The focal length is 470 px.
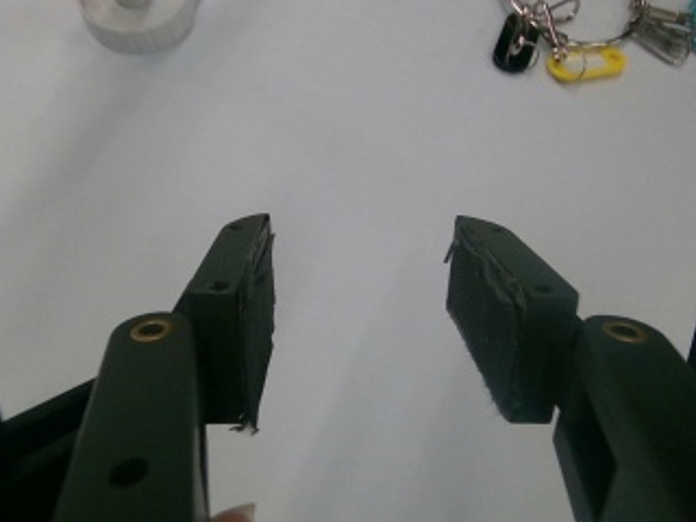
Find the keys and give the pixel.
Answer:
(581, 35)

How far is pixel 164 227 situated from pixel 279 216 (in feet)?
0.18

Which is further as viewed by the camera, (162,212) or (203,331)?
(162,212)

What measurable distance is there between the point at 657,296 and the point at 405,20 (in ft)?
0.66

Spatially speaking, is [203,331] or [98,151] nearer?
[203,331]

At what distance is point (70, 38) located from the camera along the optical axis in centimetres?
24.7

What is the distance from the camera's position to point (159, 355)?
0.225ft

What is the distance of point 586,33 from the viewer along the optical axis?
28.4 cm

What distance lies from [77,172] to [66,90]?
1.97 inches

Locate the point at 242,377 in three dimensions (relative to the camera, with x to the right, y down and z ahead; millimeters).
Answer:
(-18, 20, 81)

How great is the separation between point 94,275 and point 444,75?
0.685 feet

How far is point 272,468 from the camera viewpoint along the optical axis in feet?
0.62

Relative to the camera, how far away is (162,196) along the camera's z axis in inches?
8.80

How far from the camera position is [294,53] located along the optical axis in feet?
0.85

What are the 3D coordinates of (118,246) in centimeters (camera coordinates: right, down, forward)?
(-10.6, -0.7, 21.3)

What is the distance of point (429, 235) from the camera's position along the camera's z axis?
23.1 cm

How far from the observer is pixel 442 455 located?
0.20m

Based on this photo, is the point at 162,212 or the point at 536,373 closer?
the point at 536,373
